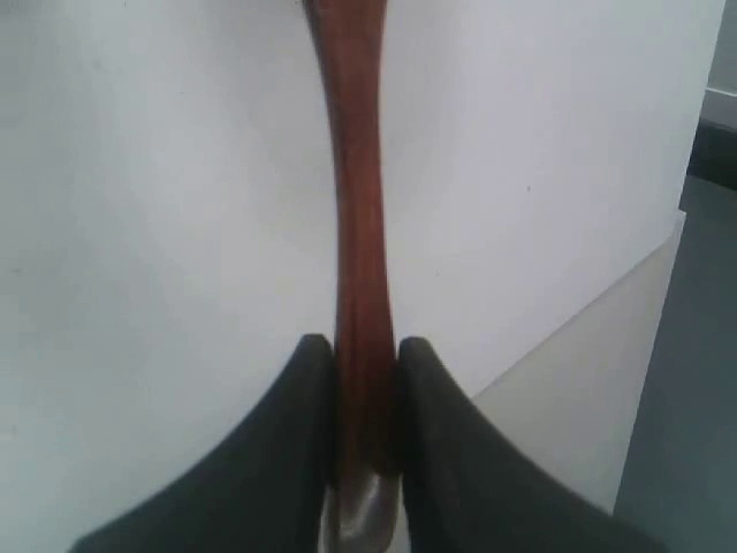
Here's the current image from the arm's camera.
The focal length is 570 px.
(1) Compute the depth of the spot at pixel x=533, y=55 in camera coordinates. [cm] Round it. Return JSON.
Solution: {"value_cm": 38}
(2) depth from camera for the spot at pixel x=279, y=214
[cm] Round it. Return JSON.
Solution: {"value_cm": 30}
(3) what is distance between the spot at pixel x=628, y=29 and the spot at pixel x=479, y=192
[cm] Round it. Return JSON.
Solution: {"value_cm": 18}
(4) I want to know how far the spot at pixel x=297, y=118 is from the camera. [cm] Round it. Return JSON.
Solution: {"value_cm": 28}
(5) Using depth, how far is the spot at pixel x=533, y=55 from the spot at pixel x=297, y=118? [cm] Round it. Return JSON.
Solution: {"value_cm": 18}
(6) From where the camera sits, does the spot at pixel x=479, y=192 lie nearer than the spot at pixel x=716, y=468? Return JSON.
Solution: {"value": true}
